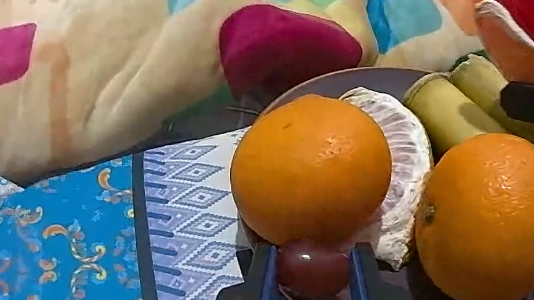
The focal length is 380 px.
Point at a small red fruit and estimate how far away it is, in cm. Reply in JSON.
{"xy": [313, 273], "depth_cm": 12.0}
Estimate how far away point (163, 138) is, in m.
0.35
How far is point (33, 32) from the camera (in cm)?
32.6
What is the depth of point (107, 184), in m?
0.19
